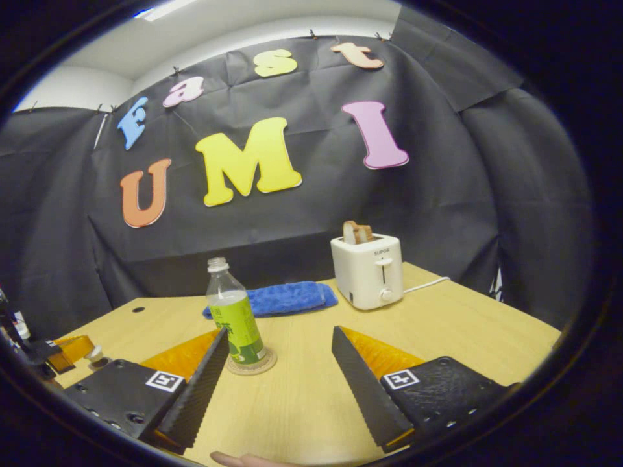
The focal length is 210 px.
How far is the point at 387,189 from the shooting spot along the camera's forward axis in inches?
24.60

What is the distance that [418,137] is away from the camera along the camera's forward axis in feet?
1.94

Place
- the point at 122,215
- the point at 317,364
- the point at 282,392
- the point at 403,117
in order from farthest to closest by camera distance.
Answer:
the point at 122,215
the point at 403,117
the point at 317,364
the point at 282,392

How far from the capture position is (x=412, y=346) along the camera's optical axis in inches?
10.17

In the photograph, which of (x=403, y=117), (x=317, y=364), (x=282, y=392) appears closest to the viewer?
(x=282, y=392)

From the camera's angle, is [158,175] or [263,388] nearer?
[263,388]

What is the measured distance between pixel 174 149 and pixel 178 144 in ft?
0.10

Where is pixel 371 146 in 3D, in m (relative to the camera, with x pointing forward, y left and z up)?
(0.611, -0.205, 0.322)

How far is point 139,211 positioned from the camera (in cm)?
68.2

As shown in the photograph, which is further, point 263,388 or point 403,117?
point 403,117

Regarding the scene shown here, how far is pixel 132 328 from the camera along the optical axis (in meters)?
0.37

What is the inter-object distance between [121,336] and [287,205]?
703 mm

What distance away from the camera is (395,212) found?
63.1 cm

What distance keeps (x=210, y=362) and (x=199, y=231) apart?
2.268ft

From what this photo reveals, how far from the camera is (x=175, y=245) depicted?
677mm

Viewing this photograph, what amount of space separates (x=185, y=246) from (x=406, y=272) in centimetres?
77.3

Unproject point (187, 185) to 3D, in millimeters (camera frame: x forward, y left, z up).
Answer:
(682, 469, 215)

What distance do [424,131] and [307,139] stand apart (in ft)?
1.42

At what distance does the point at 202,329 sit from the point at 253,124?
783mm

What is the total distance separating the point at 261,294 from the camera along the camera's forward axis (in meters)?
0.56

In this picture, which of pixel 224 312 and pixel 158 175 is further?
pixel 158 175

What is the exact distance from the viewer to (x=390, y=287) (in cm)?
40.9

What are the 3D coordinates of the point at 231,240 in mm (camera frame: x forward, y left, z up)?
(670, 271, -26)
